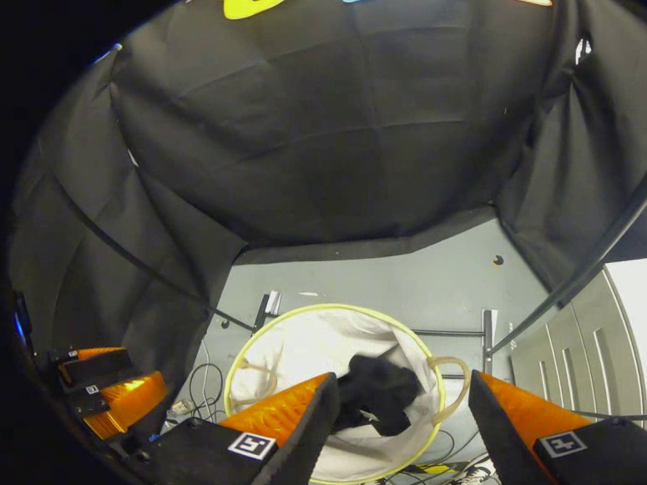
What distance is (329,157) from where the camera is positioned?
33.70 inches

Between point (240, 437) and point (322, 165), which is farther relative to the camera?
point (322, 165)

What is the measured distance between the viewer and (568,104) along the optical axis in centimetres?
57.6

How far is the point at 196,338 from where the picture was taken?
1037 millimetres

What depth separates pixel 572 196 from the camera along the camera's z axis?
68.7cm

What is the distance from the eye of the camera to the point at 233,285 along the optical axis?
1182mm

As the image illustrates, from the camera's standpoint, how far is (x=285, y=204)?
1.013m

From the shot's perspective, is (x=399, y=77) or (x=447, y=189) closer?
(x=399, y=77)

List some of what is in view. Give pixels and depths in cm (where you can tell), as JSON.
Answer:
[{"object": "grey floor", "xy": [401, 281], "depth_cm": 102.8}, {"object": "dark clothes", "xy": [376, 394]}]

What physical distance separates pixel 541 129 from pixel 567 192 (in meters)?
0.323

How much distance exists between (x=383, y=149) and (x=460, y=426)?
103.1cm

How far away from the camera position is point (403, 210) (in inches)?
41.40

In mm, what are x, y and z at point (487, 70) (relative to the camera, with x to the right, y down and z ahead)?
(420, -615, 533)

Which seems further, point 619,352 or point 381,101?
point 381,101

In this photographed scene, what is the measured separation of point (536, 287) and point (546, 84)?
0.971 m

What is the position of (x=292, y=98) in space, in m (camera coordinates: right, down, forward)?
(-0.125, -0.475, 0.683)

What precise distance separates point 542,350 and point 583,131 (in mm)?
919

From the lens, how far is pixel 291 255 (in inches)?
47.62
